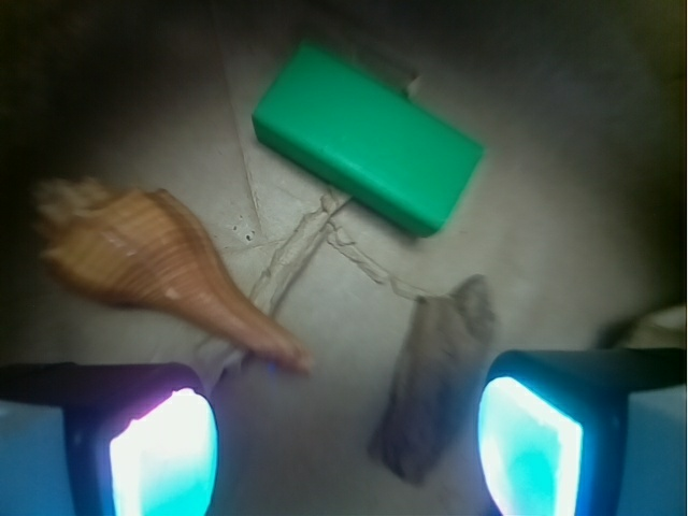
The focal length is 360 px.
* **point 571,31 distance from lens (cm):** 9.2
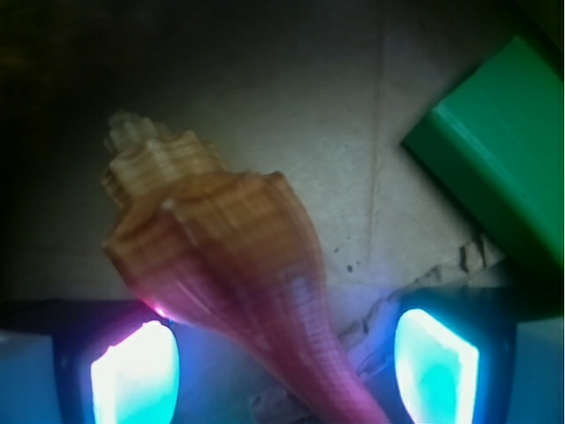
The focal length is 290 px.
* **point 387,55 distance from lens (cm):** 6.5
